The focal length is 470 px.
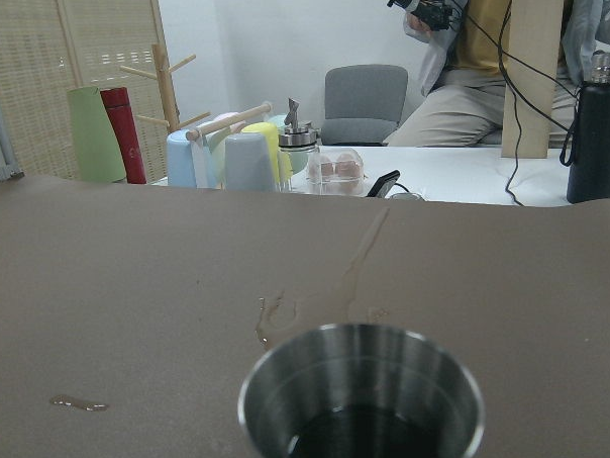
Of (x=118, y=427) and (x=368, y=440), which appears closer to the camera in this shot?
(x=368, y=440)

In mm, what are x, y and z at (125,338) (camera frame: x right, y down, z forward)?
(-123, 75, 323)

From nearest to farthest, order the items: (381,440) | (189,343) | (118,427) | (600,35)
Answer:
(381,440) → (118,427) → (189,343) → (600,35)

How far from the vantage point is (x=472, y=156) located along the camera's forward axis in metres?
1.07

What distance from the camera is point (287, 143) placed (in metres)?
0.62

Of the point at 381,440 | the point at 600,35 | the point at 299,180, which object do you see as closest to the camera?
the point at 381,440

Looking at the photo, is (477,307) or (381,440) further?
(477,307)

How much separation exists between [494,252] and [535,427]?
0.637 feet

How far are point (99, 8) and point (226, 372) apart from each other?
5.331ft

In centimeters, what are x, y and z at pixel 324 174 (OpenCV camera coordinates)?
(3.7, -10.1, 87.3)

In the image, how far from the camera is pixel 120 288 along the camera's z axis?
389 mm

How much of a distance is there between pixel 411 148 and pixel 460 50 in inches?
16.66

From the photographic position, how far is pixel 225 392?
0.27 metres

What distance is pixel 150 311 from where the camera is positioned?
35.2 centimetres

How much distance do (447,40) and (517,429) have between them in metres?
1.32

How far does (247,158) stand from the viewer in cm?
64.7

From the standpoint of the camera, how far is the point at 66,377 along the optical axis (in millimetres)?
288

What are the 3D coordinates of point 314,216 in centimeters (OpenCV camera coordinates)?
(1.0, -1.3, 50.5)

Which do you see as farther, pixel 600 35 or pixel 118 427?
pixel 600 35

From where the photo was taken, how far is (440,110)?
4.327 ft

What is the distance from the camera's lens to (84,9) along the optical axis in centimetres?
149.2

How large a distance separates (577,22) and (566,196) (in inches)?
28.91

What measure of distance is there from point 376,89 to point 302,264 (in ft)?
6.50
